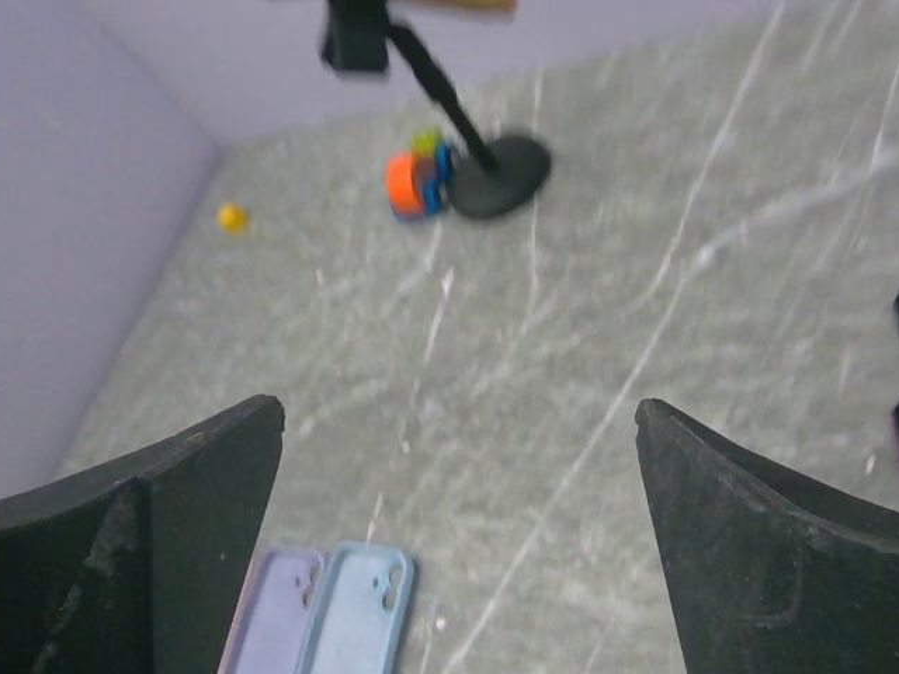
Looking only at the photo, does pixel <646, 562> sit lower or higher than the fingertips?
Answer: Lower.
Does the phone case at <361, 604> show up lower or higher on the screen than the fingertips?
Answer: Lower.
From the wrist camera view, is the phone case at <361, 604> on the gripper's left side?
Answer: Yes.
